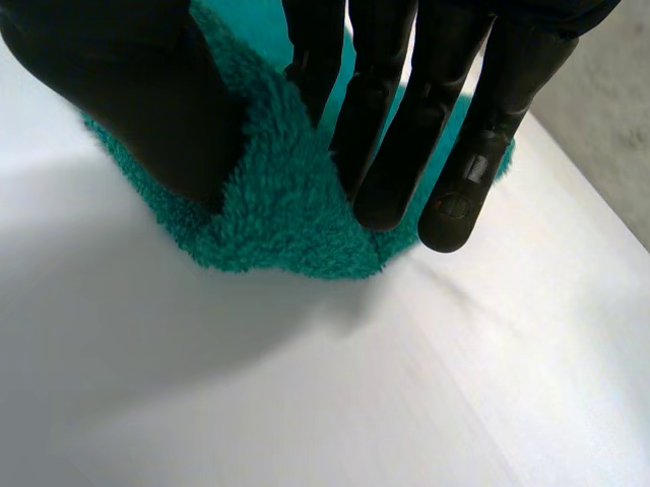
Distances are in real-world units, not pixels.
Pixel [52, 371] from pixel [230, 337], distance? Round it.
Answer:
4cm
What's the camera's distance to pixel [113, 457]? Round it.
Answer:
9cm
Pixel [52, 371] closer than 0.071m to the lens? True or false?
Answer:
false
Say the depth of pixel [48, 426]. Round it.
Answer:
8cm
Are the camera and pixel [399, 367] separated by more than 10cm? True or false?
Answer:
true
